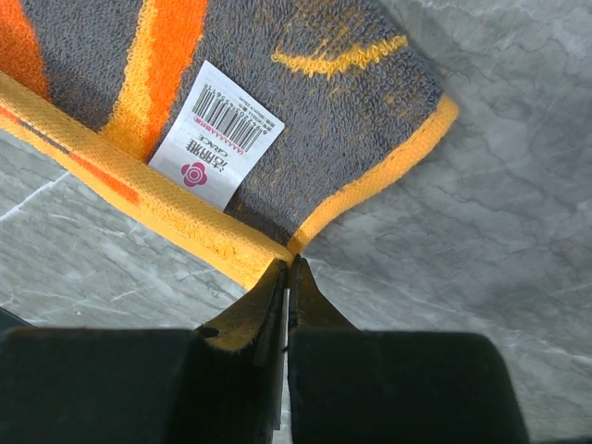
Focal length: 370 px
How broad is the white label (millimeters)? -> approx. 31mm
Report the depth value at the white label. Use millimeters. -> approx. 126mm
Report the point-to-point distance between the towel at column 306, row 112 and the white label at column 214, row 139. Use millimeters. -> approx. 35mm
